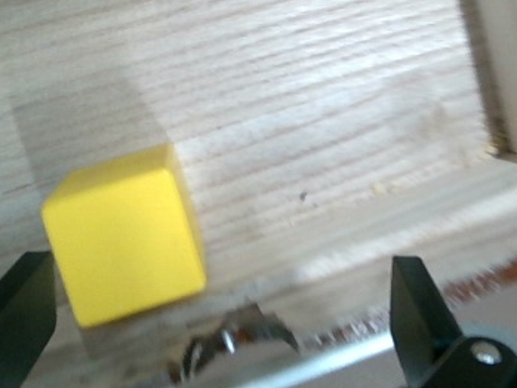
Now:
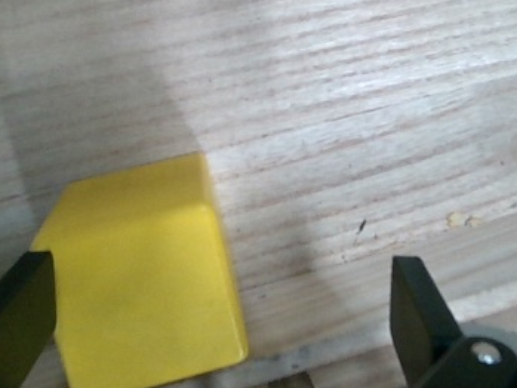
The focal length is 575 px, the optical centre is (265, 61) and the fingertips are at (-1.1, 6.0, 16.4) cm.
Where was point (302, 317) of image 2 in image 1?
[253, 265]
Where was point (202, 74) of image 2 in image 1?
[167, 82]
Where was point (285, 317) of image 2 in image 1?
[239, 267]
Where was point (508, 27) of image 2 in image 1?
[405, 31]
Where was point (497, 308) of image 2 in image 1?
[402, 246]
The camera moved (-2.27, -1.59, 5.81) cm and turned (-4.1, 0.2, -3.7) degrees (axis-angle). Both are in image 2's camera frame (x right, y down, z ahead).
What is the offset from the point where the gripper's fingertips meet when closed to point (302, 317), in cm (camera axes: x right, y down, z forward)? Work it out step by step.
In image 1: (253, 265)
Lens distortion: small
Without the rotation = (253, 265) rotated by (4.1, -0.2, 3.7) degrees = (240, 219)
Parallax in y = 219 - 317 = -98 px
Pixels from centre = 219 - 61 = 158 px
Depth = (focal length * move down - pixels from centre * move ahead) / parallax = (575 * (-1.59) - 158 * 5.81) / (-98) = (-914.25 - 917.98) / (-98) = -1832.23 / (-98) = 18.7 cm
Right of the camera = (x - centre x) * depth / focal length = (302 - 265) * 18.7 / 575 = 1.2 cm
Down from the camera = (y - centre y) * depth / focal length = (317 - 61) * 18.7 / 575 = 8.3 cm
Offset = (right, down, depth) - fingertips = (1.2, 8.3, 18.7) - (-1.1, 6.0, 16.4) = (2.3, 2.3, 2.3) cm
Would the fingertips close on that exact spot? no
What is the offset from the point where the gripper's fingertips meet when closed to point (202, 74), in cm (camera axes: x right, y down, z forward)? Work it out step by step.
In image 1: (167, 82)
Lens distortion: small
Without the rotation = (167, 82) rotated by (4.1, -0.2, 3.7) degrees = (165, 34)
Parallax in y = 34 - 74 = -40 px
Pixels from centre = 34 - 61 = -27 px
Depth = (focal length * move down - pixels from centre * move ahead) / parallax = (575 * (-1.59) - (-27) * 5.81) / (-40) = (-914.25 - (-156.87)) / (-40) = -757.38 / (-40) = 18.9 cm
Right of the camera = (x - centre x) * depth / focal length = (202 - 265) * 18.9 / 575 = -2.1 cm
Down from the camera = (y - centre y) * depth / focal length = (74 - 61) * 18.9 / 575 = 0.4 cm
Offset = (right, down, depth) - fingertips = (-2.1, 0.4, 18.9) - (-1.1, 6.0, 16.4) = (-1.0, -5.6, 2.5) cm
Would the fingertips close on that exact spot? no
